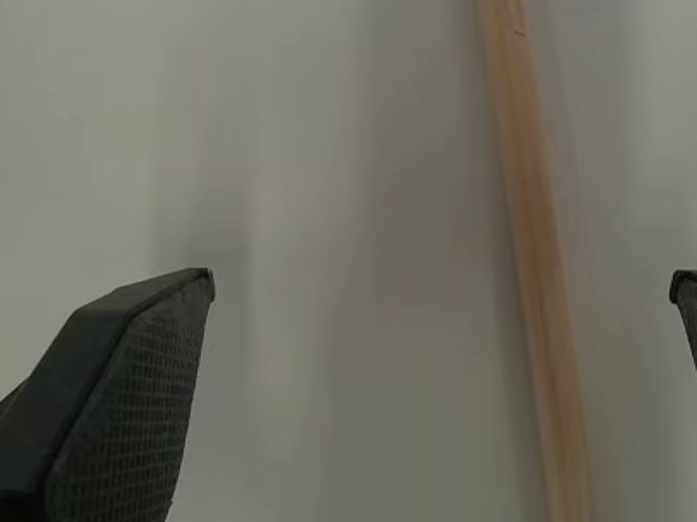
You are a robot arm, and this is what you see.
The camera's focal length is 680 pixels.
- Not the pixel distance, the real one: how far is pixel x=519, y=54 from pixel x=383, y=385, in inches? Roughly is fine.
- 3 inches
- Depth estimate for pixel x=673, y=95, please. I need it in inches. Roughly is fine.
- 5 inches
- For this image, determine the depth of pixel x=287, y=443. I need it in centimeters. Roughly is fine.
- 12 centimeters
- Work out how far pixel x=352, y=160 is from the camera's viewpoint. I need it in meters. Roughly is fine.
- 0.12 meters
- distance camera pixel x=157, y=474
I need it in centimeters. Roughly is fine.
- 8 centimeters
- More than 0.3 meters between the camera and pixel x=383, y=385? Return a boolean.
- False
